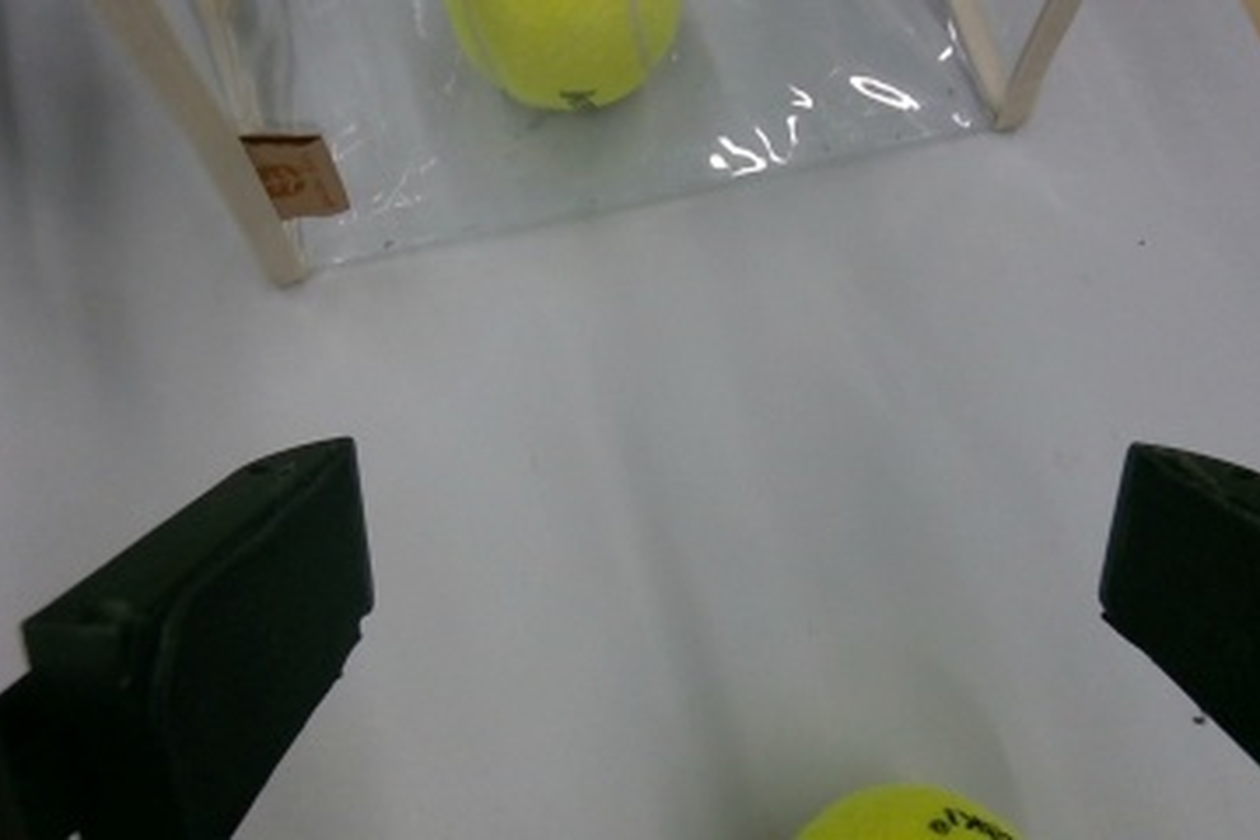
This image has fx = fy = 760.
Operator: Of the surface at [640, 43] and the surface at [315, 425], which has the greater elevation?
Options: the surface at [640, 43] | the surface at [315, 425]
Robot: the surface at [640, 43]
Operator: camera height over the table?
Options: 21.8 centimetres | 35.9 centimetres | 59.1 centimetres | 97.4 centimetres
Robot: 21.8 centimetres
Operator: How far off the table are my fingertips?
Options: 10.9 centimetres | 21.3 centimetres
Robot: 10.9 centimetres
